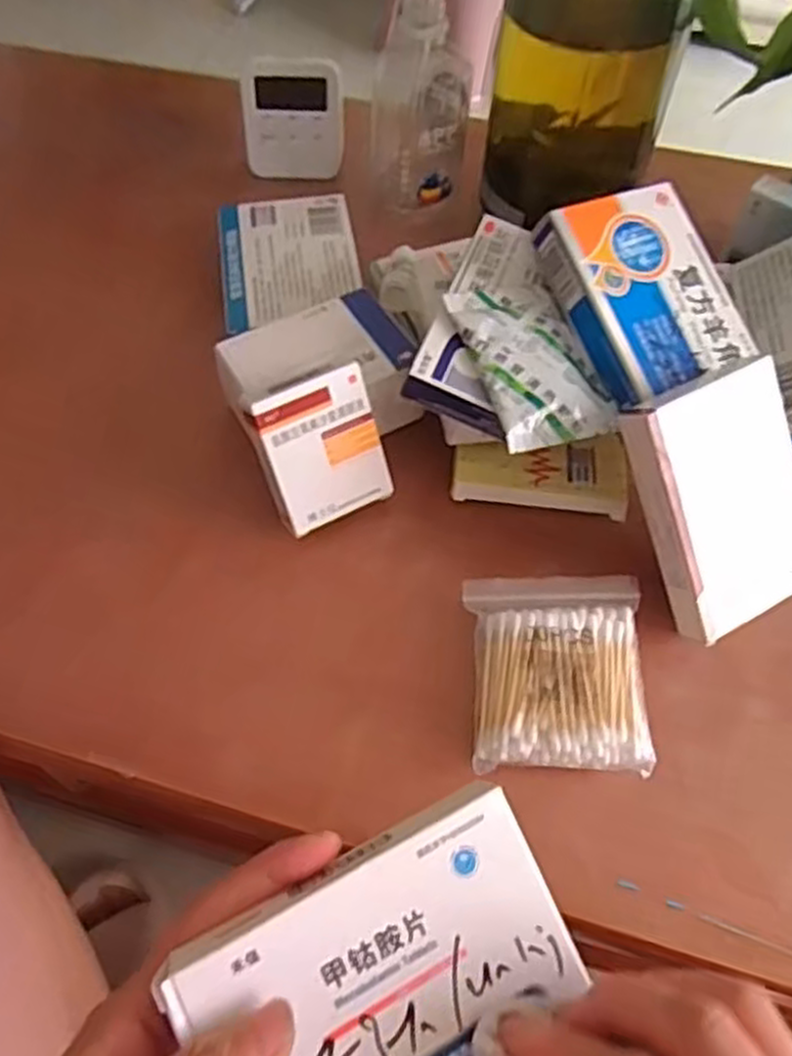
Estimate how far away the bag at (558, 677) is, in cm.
38.0
